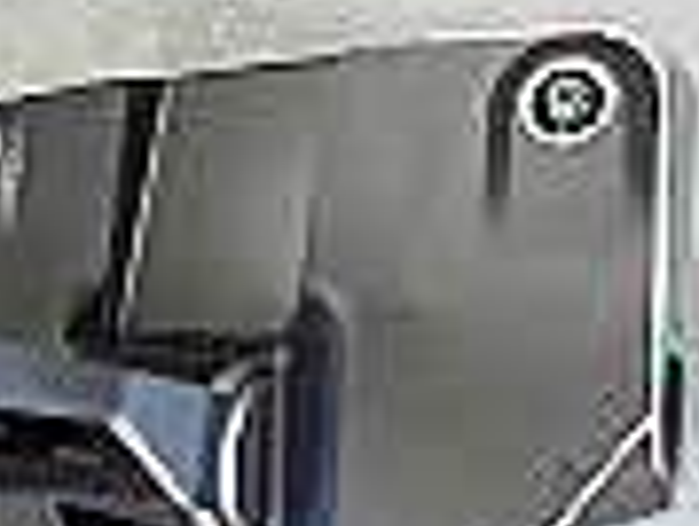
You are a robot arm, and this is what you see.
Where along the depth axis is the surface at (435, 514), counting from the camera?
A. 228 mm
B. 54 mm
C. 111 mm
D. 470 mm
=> D. 470 mm
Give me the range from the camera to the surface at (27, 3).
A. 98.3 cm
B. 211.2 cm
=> A. 98.3 cm
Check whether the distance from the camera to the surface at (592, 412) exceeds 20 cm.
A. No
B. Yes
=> B. Yes
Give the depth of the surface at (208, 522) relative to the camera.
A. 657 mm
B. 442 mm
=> B. 442 mm
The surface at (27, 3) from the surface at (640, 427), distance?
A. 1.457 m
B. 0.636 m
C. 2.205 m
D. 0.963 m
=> D. 0.963 m
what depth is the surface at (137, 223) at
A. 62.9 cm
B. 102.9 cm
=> A. 62.9 cm
